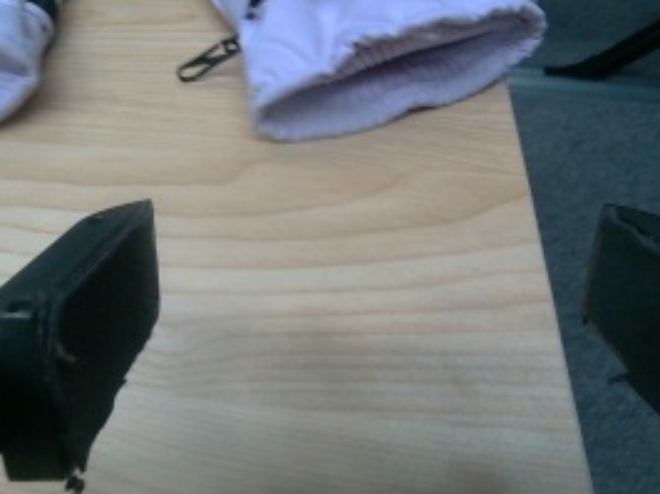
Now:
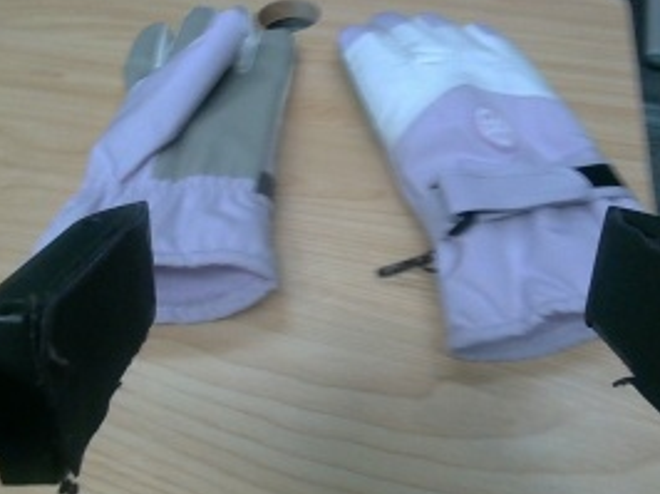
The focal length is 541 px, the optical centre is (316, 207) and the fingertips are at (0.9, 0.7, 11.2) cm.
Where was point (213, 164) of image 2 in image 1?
out of view
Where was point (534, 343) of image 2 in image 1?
[358, 109]
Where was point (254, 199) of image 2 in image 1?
[18, 2]
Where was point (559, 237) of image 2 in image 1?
out of view
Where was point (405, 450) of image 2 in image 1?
[200, 234]
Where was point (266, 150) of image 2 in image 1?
out of view
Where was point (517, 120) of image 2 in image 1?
out of view
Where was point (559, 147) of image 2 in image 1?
out of view
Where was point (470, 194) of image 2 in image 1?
out of view
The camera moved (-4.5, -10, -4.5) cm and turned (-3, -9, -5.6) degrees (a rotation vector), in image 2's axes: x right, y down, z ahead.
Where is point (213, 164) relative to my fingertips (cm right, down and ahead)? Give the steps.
In image 1: out of view, so can't triangulate
Estimated depth ≈ 27.9 cm
Right of the camera = (x - centre x) × depth / focal length = (213 - 316) × 27.9 / 541 = -5.3 cm
Down from the camera = (y - centre y) × depth / focal length = (164 - 207) × 27.9 / 541 = -2.2 cm
Offset = (right, down, depth) - fingertips = (-5.3, -2.2, 27.9) - (0.9, 0.7, 11.2) = (-6.2, -2.9, 16.7) cm
Between the fingers? no
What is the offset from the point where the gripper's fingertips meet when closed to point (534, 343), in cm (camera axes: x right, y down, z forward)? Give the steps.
In image 1: (358, 109)
Lens distortion: small
Corrected for the turn = (358, 109) rotated by (3, 9, 5.6) degrees = (457, 85)
Parallax in y = 85 - 343 = -258 px
Pixels from centre = 85 - 207 = -122 px
Depth = (focal length × move down - pixels from centre × move ahead) / parallax = (541 × (-10) - (-122) × (-4.5)) / (-258) = (-5410 - 549) / (-258) = -5959 / (-258) = 23.1 cm
Right of the camera = (x - centre x) × depth / focal length = (534 - 316) × 23.1 / 541 = 9.3 cm
Down from the camera = (y - centre y) × depth / focal length = (343 - 207) × 23.1 / 541 = 5.8 cm
Offset = (right, down, depth) - fingertips = (9.3, 5.8, 23.1) - (0.9, 0.7, 11.2) = (8.4, 5.1, 11.9) cm
Between the fingers? no
